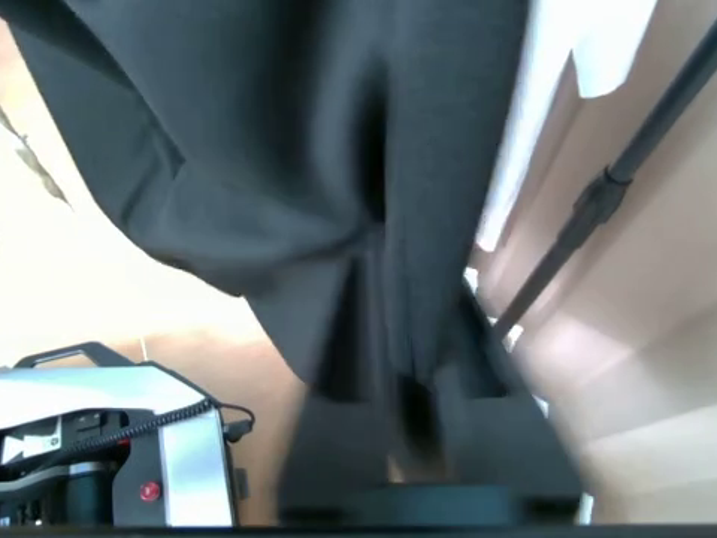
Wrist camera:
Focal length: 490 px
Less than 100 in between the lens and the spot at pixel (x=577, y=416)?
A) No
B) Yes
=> B
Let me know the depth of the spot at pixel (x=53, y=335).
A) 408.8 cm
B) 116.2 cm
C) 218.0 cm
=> B
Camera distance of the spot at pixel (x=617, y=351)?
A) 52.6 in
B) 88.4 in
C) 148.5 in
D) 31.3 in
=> D
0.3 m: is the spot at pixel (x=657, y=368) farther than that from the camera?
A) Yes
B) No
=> A
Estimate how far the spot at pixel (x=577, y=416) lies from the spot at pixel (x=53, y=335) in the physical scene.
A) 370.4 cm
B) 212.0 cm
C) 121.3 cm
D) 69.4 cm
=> C
